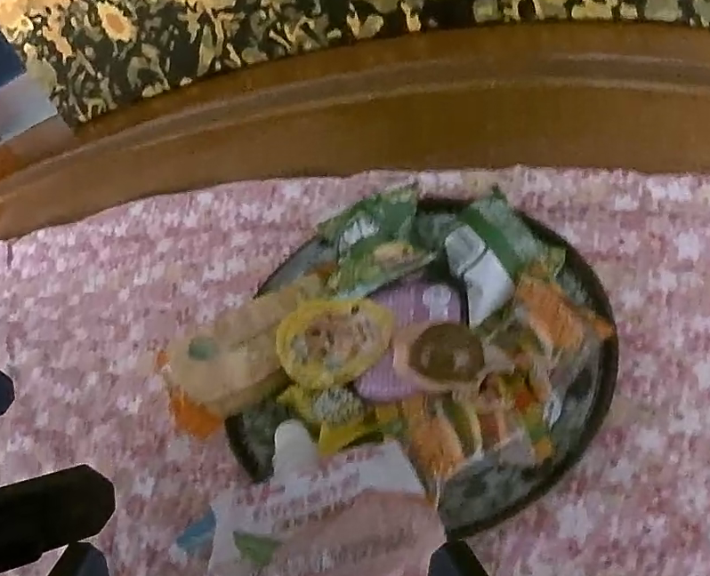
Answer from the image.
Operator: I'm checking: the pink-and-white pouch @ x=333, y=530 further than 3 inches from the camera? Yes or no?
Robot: yes
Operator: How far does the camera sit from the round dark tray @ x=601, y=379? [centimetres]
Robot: roughly 19.6 centimetres
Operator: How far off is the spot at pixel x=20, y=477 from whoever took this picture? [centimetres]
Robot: roughly 27.0 centimetres
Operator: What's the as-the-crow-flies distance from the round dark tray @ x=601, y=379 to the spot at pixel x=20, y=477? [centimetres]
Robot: roughly 31.8 centimetres
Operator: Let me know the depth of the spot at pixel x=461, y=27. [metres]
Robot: roughly 0.265 metres
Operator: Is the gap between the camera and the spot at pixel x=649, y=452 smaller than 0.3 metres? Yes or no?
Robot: yes
